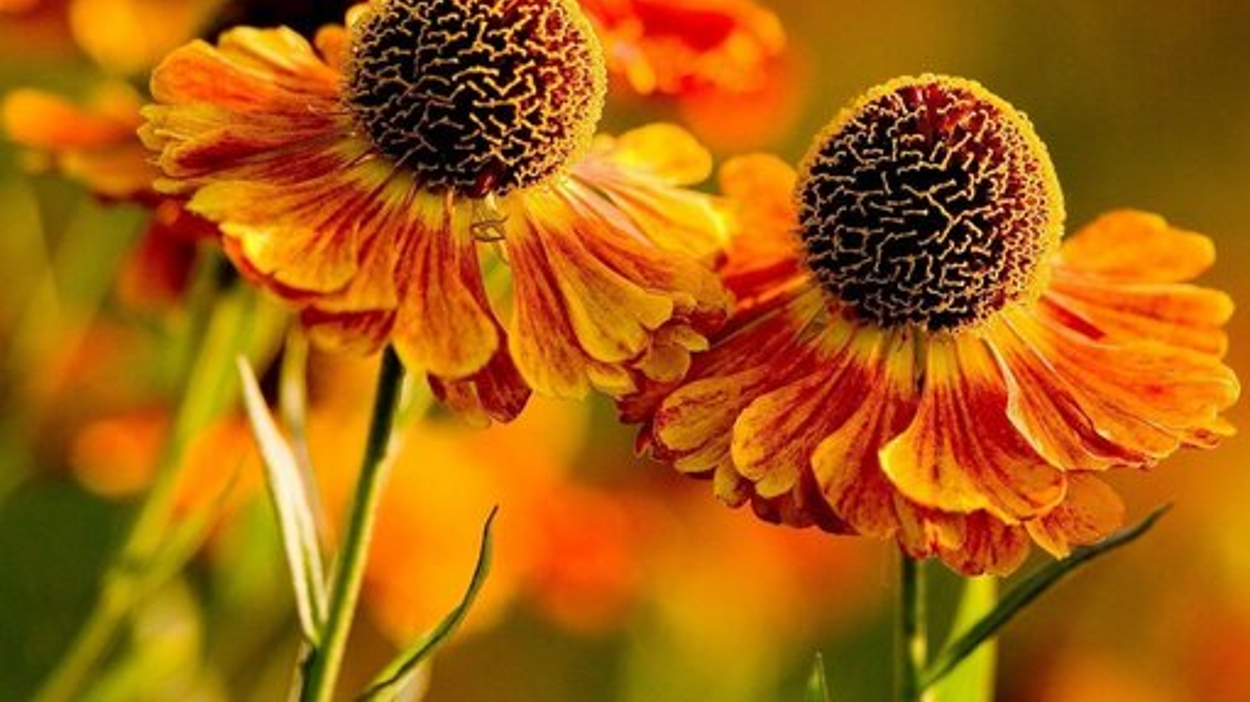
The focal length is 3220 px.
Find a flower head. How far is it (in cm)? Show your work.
Pixel: (943, 341)
Endpoints: (629, 399), (1221, 346)
Span in pixels = √((1221 − 629)² + (399 − 346)²) = 594 px
Physical span ≈ 4.9 cm
Distance = focal length × physical span ÷ span in pixels = 3220 × 4.9 ÷ 594 = 26.6 cm
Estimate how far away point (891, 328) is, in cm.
26.6
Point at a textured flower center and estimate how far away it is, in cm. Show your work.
Pixel: (928, 206)
Endpoints: (801, 226), (1057, 184)
Span in pixels = √((1057 − 801)² + (226 − 184)²) = 259 px
Physical span ≈ 2.1 cm
Distance = focal length × physical span ÷ span in pixels = 3220 × 2.1 ÷ 259 = 26.1 cm
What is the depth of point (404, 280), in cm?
24.3
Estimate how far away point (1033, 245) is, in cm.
26.8
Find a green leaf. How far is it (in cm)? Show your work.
Pixel: (289, 507)
Endpoints: (243, 358), (316, 639)
Span in pixels = √((316 − 243)² + (639 − 358)²) = 290 px
Physical span ≈ 2.2 cm
Distance = focal length × physical span ÷ span in pixels = 3220 × 2.2 ÷ 290 = 24.4 cm
